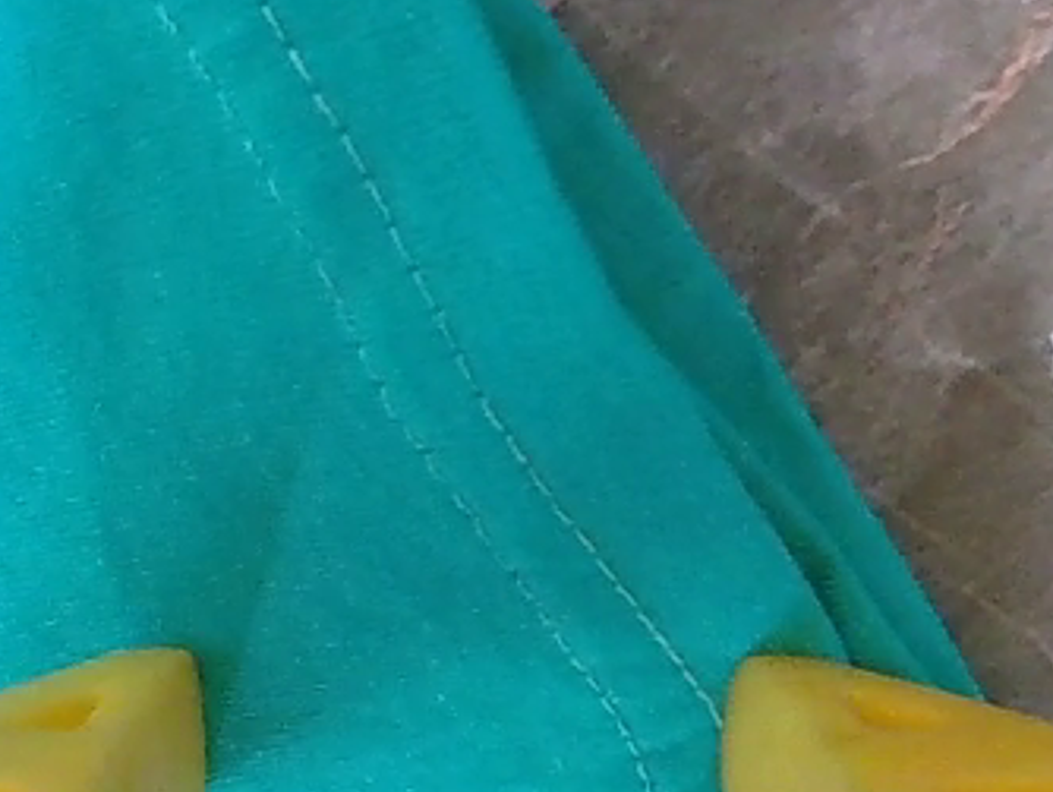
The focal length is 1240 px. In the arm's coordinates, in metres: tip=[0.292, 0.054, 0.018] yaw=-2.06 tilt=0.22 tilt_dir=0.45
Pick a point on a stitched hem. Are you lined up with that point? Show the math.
Stitched hem: pixel (301, 159)
Going straight down, the gripper lands at: (475, 706)
Gap right in the image ≈ -0.012 m
Gap up in the image ≈ 0.042 m
Image right, in the arm's axes = (cos(yaw), sin(yaw)) = (cos(-2.06), sin(-2.06)) = (-0.470, -0.883)
Image up, in the arm's axes = (-sin(yaw), cos(yaw)) = (0.883, -0.470)
Move = gap right × image right + gap up × image up = -0.012 × (-0.470, -0.883) + 0.042 × (0.883, -0.470) = (0.043, -0.009) m
New position = tip + move = (0.292, 0.054) + (0.043, -0.009) = (0.335, 0.045) m
Length of the move = √(0.043² + (-0.009)²) = 0.044 m
Lined up (within 0.02 m)? 0.044 ≥ 0.02, so no
